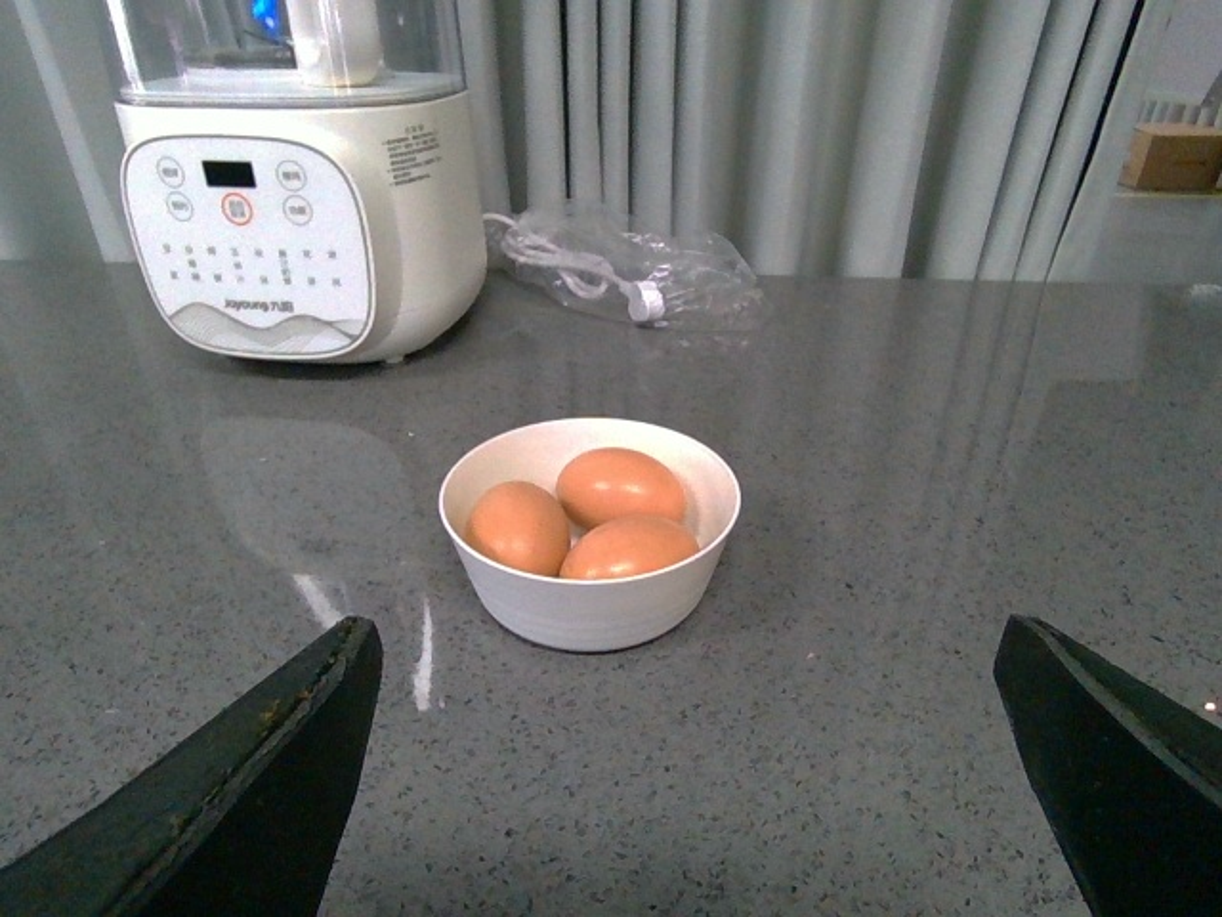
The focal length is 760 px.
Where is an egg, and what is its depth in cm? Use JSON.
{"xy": [516, 524], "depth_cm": 29.3}
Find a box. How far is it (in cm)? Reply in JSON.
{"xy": [1165, 167], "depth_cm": 67.9}
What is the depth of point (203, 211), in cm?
43.8
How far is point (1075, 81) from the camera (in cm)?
61.5
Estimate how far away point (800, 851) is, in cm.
22.1
